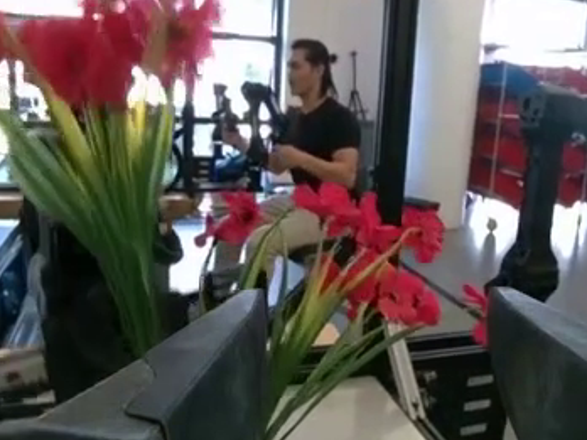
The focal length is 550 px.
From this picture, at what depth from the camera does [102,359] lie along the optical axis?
27.2 cm

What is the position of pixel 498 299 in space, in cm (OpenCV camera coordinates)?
(3.8, 1.5, 10.0)

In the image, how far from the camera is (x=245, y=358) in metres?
0.090

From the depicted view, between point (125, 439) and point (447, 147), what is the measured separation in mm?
5192

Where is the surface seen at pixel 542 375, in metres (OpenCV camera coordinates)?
(0.038, 0.024, 0.082)

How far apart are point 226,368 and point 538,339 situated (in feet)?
0.157

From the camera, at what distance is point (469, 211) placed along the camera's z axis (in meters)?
5.189

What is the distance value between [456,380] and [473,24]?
4609 millimetres

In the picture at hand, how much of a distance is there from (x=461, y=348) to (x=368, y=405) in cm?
21.6

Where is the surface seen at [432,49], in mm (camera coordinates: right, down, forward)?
(1244, -1520, 4803)

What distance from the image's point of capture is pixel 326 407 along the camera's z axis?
69.7 centimetres

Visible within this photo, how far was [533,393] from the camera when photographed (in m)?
0.085

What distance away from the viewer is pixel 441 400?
826 millimetres

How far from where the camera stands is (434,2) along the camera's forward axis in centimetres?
475.2

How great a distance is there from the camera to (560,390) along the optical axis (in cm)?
7.7

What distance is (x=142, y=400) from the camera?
0.213 ft

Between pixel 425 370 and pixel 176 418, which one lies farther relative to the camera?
pixel 425 370

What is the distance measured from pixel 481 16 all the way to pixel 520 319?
5.262 metres
